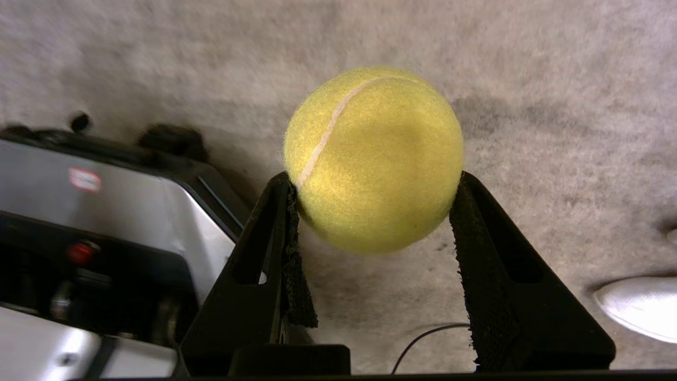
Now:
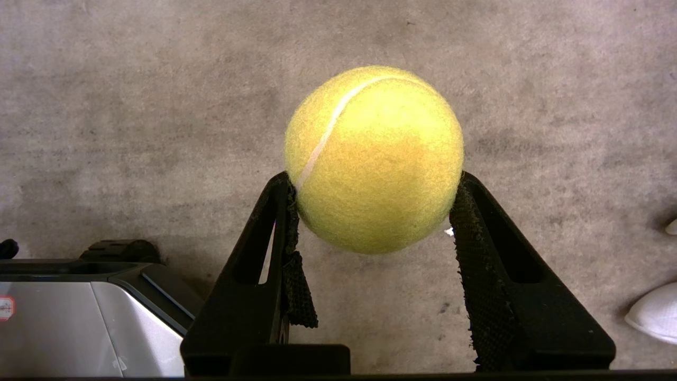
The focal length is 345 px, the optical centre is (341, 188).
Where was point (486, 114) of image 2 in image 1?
[546, 82]
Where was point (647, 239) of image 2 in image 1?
[646, 236]
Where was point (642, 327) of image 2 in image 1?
[603, 306]
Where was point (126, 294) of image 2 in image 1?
[186, 193]
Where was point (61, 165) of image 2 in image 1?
[118, 36]
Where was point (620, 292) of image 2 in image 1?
[599, 273]
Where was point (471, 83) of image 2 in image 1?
[543, 44]
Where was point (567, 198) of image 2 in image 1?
[591, 182]
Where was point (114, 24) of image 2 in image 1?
out of view
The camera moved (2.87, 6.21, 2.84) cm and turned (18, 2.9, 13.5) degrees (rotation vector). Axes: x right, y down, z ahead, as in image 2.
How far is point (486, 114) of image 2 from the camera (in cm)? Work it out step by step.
Same point in image 1: (546, 82)
Lens distortion: small
With the camera's turn undone = (546, 82) rotated by (-18, -2.9, -13.5) degrees = (496, 155)
Disparity in y = 155 - 114 = 41 px
Pixels from centre = 155 - 188 = -33 px
Depth = (focal length × move down - pixels from centre × move ahead) / disparity = (345 × 6.21 - (-33) × 2.84) / 41 = (2142.45 - (-93.72)) / 41 = 2236.17 / 41 = 54.5 cm
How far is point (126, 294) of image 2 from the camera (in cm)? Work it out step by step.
Same point in image 1: (186, 193)
Lens distortion: small
With the camera's turn undone = (186, 193) rotated by (-18, -2.9, -13.5) degrees = (171, 350)
Disparity in y = 350 - 294 = 56 px
Pixels from centre = 350 - 188 = 162 px
Depth = (focal length × move down - pixels from centre × move ahead) / disparity = (345 × 6.21 - 162 × 2.84) / 56 = (2142.45 - 460.08) / 56 = 1682.37 / 56 = 30.0 cm
